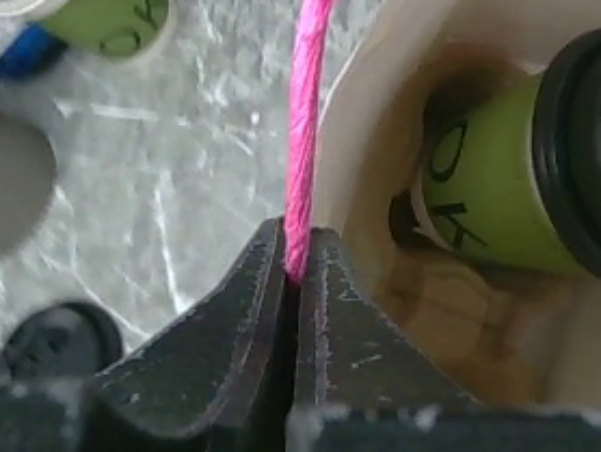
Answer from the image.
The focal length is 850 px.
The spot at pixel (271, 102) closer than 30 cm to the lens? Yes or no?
No.

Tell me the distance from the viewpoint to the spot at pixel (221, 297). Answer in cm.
Roughly 10.9 cm.

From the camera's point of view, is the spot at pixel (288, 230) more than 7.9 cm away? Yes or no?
Yes.

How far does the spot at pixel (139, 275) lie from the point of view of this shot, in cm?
Maybe 53.2 cm.

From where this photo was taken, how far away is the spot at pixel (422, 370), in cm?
8.7 cm or so.

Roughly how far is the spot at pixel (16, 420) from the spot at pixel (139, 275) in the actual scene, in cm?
~50.5 cm

